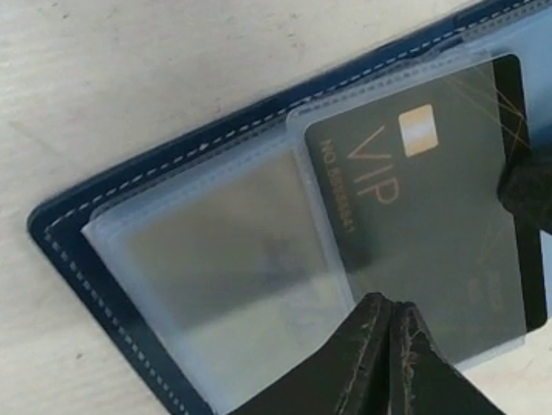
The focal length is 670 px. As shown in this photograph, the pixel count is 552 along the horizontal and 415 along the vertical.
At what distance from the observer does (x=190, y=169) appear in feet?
0.490

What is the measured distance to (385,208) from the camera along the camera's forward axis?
16.0cm

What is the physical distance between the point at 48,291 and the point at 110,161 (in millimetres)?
33

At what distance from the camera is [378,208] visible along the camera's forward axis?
0.160 metres

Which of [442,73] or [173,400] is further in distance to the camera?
[173,400]

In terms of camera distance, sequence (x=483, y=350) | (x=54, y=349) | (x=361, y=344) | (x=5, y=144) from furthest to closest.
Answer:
(x=483, y=350)
(x=54, y=349)
(x=5, y=144)
(x=361, y=344)

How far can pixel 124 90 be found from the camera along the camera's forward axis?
14.2 cm

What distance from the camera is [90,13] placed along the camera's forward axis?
0.134 metres

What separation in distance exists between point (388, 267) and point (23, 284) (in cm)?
8.2

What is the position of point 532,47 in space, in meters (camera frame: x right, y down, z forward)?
(0.060, -0.038, 0.150)

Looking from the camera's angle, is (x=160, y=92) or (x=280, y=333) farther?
(x=280, y=333)

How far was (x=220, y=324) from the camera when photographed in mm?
163

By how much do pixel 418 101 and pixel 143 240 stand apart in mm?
67

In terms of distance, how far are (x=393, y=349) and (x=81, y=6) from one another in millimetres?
84

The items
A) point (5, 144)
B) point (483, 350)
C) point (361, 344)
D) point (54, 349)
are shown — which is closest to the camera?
point (361, 344)

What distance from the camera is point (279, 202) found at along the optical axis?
154mm

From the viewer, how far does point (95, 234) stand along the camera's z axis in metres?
0.148

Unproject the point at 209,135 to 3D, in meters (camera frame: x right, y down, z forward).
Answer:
(-0.013, -0.015, 0.149)

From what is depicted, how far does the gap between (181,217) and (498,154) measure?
0.076 meters

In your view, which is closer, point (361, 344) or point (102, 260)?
point (361, 344)

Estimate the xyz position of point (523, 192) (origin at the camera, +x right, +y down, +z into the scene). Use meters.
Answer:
(0.061, -0.004, 0.158)

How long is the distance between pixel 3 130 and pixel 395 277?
9.2cm

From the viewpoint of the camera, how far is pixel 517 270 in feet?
0.579
